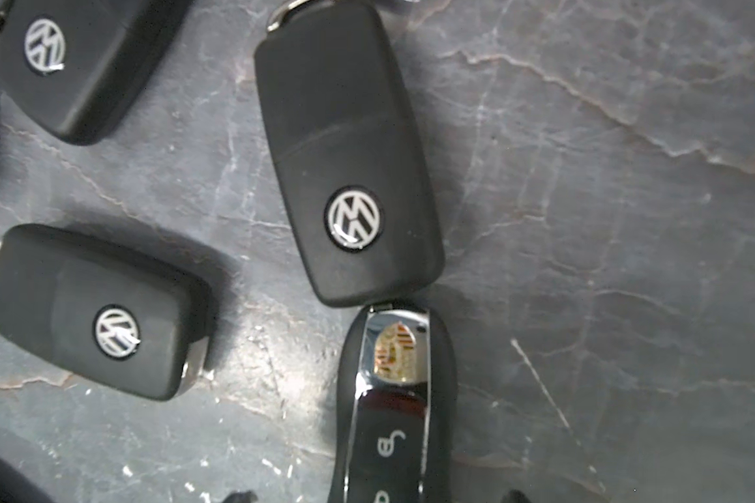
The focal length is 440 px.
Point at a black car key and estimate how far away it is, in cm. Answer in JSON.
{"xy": [390, 500], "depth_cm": 9.8}
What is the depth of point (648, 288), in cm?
10.1
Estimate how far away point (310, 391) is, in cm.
12.1
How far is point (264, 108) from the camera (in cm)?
10.2
